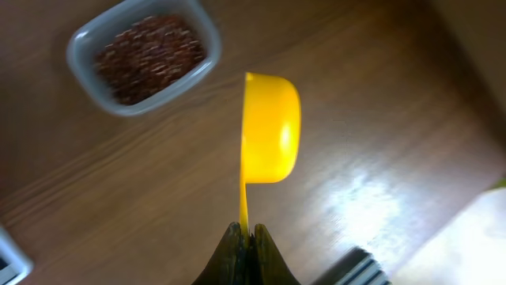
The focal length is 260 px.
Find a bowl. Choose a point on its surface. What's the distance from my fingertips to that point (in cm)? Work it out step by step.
Where the fingertips would meet: at (250, 236), depth ≈ 9.5 cm
Bowl: at (96, 35), depth ≈ 29.7 cm
Ahead = object depth - fingertip depth = 29.7 - 9.5 = 20.2 cm
Right of the fingertips ≈ -18.1 cm
Down from the fingertips ≈ -16.0 cm
Total distance = sqrt(ahead^2 + right^2 + down^2) = sqrt(20.2^2 + (-18.1)^2 + (-16.0)^2) = 31.5 cm
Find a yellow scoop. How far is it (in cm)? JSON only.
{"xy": [271, 115], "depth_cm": 12.5}
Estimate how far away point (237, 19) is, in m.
0.393
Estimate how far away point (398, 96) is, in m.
0.423
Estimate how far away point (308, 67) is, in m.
0.404
